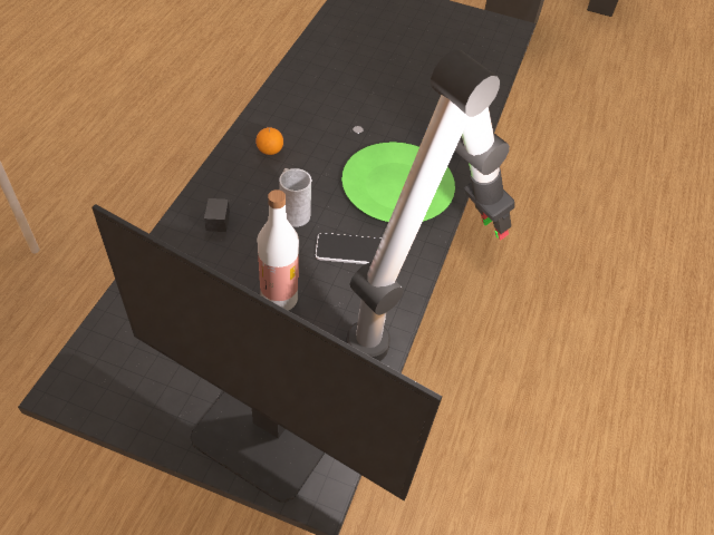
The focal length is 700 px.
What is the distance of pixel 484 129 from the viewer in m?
1.08

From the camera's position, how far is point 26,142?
261.8cm

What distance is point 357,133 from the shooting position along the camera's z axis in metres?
1.78

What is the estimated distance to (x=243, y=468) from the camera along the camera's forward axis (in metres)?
1.21

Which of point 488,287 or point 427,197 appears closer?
point 427,197

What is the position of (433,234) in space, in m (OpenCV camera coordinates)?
(0.172, -0.074, 1.587)

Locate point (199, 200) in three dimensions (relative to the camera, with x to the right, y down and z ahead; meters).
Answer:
(-0.359, -0.153, 1.600)

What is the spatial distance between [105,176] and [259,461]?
165.0 cm

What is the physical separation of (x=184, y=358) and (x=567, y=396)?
133.0cm

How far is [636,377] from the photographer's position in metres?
2.18

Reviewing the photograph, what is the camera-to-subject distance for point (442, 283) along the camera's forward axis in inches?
92.57

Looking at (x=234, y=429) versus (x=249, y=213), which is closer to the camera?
(x=234, y=429)

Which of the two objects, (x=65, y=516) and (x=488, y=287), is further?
(x=488, y=287)

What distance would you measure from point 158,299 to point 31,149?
181.9 centimetres

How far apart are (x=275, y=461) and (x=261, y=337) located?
1.118 ft

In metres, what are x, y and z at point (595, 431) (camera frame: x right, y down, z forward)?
(0.696, 0.481, 2.057)

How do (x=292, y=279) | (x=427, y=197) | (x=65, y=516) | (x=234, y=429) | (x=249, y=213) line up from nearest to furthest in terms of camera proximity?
1. (x=427, y=197)
2. (x=234, y=429)
3. (x=292, y=279)
4. (x=249, y=213)
5. (x=65, y=516)

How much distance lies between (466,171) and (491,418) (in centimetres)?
76.7

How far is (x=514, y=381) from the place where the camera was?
214.1 centimetres

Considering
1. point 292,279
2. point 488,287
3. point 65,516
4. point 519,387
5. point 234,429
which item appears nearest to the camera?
point 234,429

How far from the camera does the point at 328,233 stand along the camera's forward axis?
1.56 metres

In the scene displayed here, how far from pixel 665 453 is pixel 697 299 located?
0.62 m

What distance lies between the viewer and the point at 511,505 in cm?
190.4
